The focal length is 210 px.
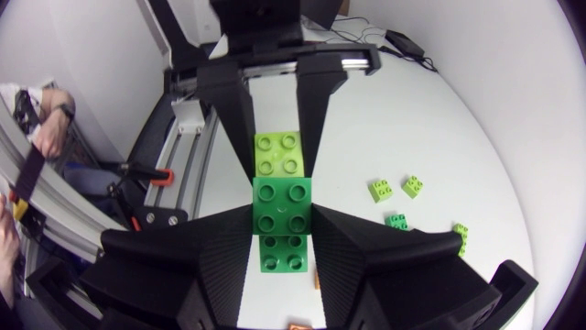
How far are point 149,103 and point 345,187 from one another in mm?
1676

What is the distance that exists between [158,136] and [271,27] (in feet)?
5.060

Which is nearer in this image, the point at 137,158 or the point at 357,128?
the point at 357,128

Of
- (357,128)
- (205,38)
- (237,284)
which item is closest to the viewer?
(237,284)

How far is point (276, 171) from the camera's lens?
0.133 m

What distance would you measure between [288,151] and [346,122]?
1.161 ft

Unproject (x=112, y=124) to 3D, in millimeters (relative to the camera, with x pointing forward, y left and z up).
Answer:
(974, 1096, 192)

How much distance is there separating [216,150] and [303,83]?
307 mm

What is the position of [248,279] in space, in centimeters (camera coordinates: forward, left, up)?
(24.9, 5.1, -17.2)

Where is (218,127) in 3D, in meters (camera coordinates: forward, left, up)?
(0.429, 0.143, 0.057)

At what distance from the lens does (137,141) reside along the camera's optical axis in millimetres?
1296

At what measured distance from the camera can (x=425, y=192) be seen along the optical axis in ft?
1.126

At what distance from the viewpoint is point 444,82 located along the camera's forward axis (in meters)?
0.674

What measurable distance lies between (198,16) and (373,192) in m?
2.863

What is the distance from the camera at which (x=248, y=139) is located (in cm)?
13.0

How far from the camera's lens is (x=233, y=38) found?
0.115 meters

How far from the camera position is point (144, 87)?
1290 millimetres

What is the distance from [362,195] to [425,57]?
927 millimetres

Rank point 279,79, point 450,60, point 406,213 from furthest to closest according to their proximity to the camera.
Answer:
point 450,60, point 279,79, point 406,213

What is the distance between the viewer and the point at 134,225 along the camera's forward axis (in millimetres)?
228

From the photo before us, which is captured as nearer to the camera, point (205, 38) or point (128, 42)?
point (128, 42)

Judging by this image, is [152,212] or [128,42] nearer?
[152,212]

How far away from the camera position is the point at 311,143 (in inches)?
5.17
